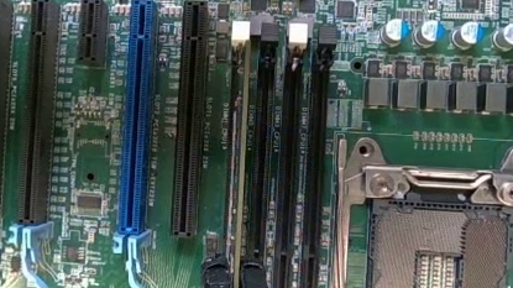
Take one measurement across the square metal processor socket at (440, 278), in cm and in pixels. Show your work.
True span ≈ 4.7 cm
Edges: (369, 273), (498, 282)
Span in pixels = √((498 − 369)² + (282 − 273)²) = 129 px
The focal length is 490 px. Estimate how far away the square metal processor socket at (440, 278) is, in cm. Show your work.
Distance = focal length × true span / span in pixels = 490 × 4.7 / 129 = 17.9 cm
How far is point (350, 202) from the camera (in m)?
0.183
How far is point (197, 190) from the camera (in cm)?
18.8
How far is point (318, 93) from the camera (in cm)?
18.4
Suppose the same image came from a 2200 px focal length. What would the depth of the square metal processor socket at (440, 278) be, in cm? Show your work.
Distance = focal length × true span / span in pixels = 2200 × 4.7 / 129 = 80.2 cm
